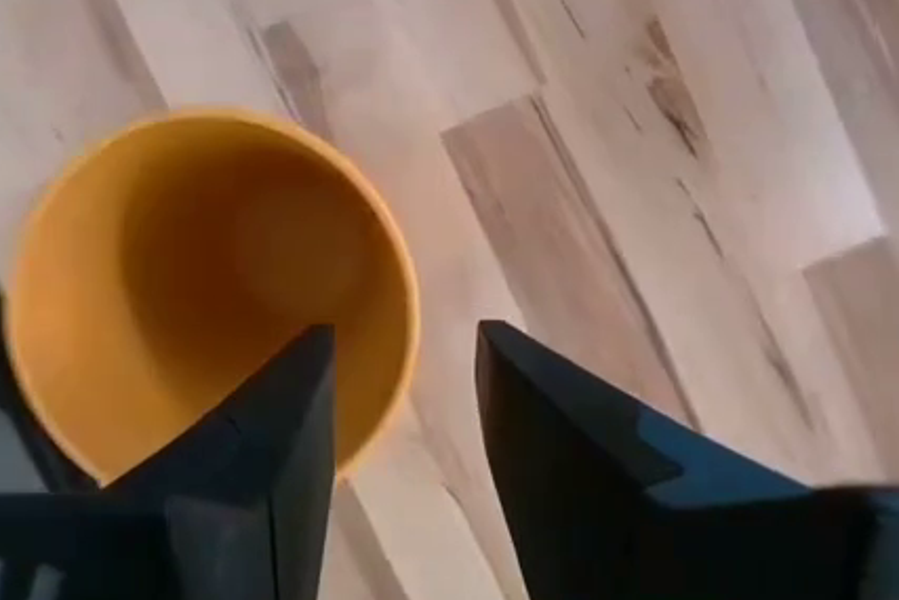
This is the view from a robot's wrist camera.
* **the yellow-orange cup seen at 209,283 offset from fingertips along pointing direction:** 13 centimeters.
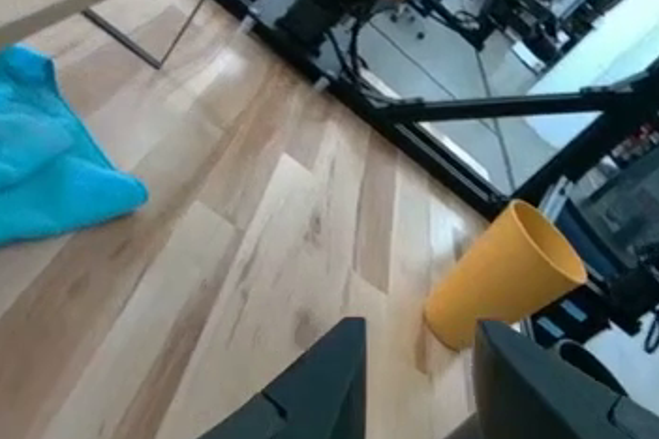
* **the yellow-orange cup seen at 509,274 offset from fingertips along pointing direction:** 34 centimeters.
